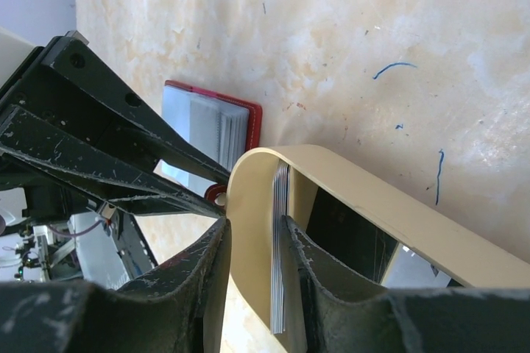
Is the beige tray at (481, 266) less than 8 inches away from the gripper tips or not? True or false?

true

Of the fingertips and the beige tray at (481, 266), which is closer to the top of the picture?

the fingertips

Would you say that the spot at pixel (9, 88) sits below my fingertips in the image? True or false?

false

